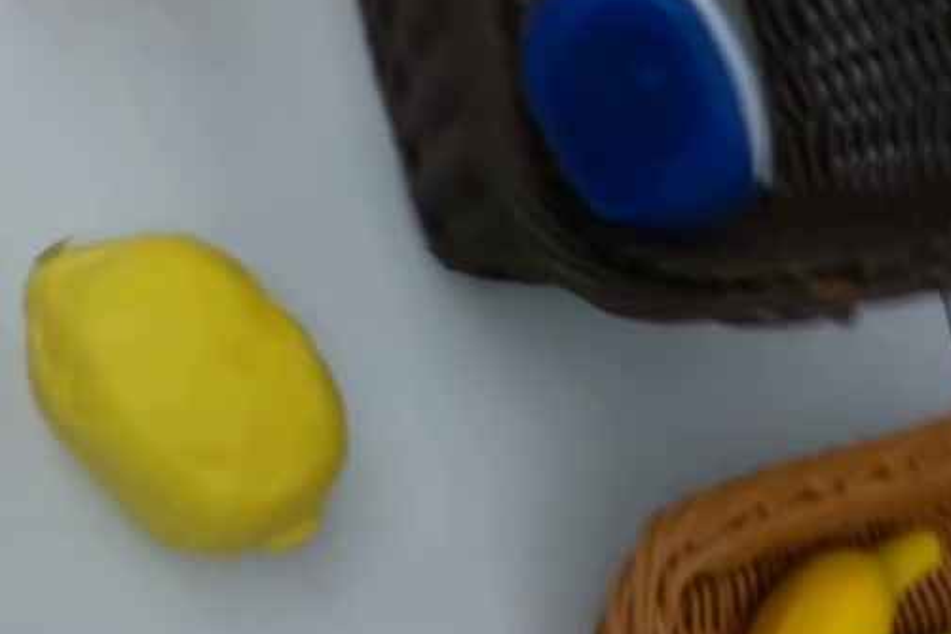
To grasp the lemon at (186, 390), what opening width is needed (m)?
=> 0.057 m.
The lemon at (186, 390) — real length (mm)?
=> 90 mm.
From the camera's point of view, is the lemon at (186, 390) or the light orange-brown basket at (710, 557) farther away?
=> The light orange-brown basket.
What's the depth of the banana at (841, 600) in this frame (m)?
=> 0.316 m.
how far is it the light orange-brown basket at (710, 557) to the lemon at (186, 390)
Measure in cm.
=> 14.1 cm.
